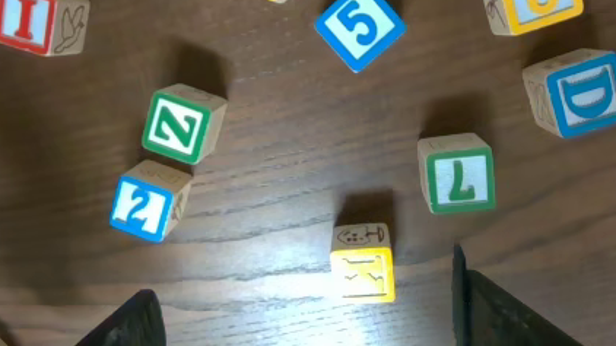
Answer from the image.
Width-wise, the blue-lettered wooden cube at <359, 25> comes in at three centimetres.
